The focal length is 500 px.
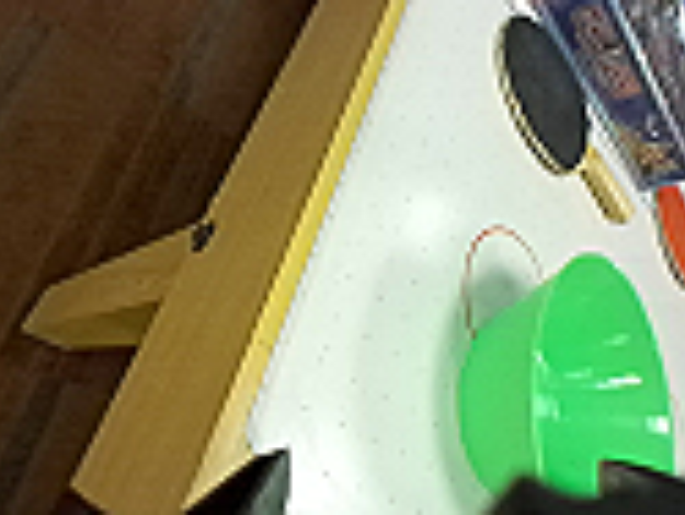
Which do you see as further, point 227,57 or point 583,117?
point 227,57

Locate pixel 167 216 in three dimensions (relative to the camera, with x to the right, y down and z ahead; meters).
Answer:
(-0.359, -0.085, 1.036)

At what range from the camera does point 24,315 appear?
85.4cm

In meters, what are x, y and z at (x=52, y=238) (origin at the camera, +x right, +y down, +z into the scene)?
(-0.512, -0.034, 0.898)

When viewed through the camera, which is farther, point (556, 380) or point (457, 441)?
point (556, 380)

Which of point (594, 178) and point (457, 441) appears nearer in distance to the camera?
point (457, 441)

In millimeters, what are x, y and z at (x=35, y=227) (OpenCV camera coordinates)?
(-533, -53, 886)

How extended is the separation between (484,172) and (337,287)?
189 mm

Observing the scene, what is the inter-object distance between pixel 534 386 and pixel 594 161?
352mm

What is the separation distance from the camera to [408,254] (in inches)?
12.51

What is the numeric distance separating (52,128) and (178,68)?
30.6 centimetres

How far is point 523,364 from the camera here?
26.3 centimetres

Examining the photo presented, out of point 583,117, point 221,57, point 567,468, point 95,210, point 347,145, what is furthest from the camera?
point 221,57

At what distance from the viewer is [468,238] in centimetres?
36.4

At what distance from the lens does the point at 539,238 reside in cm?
43.6

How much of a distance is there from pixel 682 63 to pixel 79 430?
41.97 inches

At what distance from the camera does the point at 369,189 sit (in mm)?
307

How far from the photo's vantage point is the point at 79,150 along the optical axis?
952 millimetres

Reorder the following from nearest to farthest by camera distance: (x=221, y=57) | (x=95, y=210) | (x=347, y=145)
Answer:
(x=347, y=145) < (x=95, y=210) < (x=221, y=57)

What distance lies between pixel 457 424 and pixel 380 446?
6.9 centimetres

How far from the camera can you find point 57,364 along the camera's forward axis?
87.1cm

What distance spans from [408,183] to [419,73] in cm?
9.3

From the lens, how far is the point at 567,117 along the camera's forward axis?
0.489 meters
